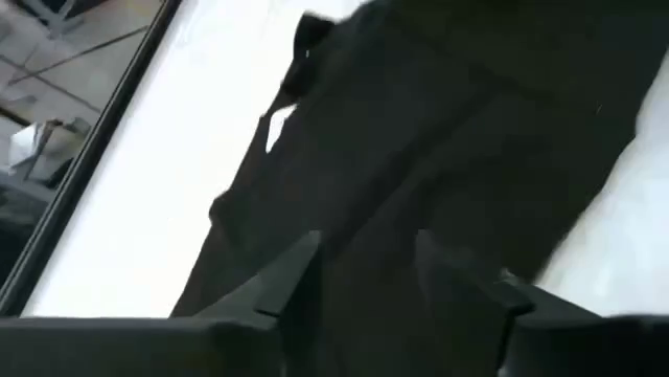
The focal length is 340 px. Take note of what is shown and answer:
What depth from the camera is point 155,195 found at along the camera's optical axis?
33.0 cm

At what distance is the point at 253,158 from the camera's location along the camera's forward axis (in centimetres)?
28.6

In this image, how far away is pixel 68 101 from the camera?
109.81 inches

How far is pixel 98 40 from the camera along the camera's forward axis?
3057 millimetres

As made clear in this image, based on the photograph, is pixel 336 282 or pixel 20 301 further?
pixel 20 301

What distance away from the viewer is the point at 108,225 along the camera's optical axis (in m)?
0.338

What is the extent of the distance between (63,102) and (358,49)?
11.441ft

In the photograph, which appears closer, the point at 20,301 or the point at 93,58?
the point at 20,301

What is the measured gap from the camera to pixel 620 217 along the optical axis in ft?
0.537

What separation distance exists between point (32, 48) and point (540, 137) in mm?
4483

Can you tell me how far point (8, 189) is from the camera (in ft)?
6.303

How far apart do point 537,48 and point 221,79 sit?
12.19 inches

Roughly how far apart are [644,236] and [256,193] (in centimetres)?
23.3

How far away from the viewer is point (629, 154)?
0.173 m

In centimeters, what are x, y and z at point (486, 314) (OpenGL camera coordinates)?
(2.9, -2.4, -6.5)

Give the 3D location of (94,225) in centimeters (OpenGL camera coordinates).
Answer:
(-25.2, -3.5, -34.7)

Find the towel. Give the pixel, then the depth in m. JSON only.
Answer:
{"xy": [450, 157], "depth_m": 0.208}

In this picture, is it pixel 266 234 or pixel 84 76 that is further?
pixel 84 76
